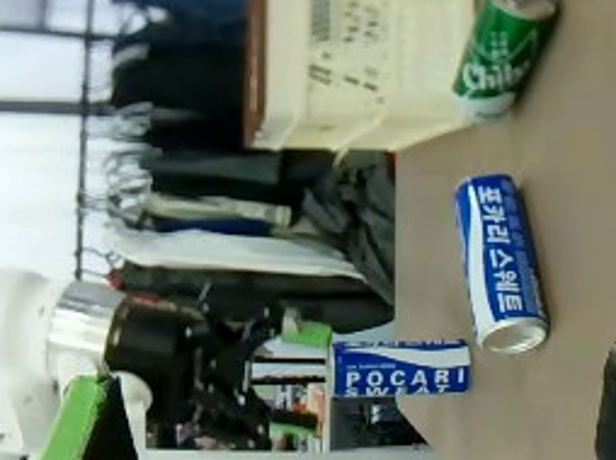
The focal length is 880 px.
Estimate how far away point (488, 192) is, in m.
0.660
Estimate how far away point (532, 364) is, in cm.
64.3
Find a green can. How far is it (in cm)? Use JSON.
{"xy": [517, 15], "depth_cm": 60.8}
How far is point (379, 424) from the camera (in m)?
3.242
